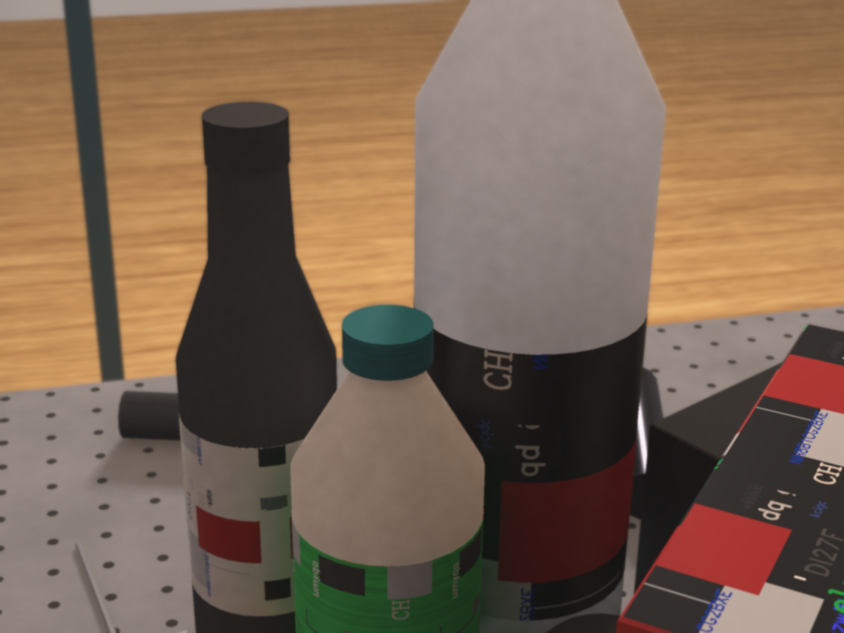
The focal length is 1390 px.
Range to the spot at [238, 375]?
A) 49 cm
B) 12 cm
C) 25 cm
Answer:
A)
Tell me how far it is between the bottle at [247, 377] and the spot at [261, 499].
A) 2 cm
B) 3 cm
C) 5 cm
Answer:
C)
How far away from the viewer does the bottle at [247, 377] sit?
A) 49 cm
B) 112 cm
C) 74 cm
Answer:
A)
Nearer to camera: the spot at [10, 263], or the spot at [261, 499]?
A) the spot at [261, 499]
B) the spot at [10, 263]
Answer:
A)
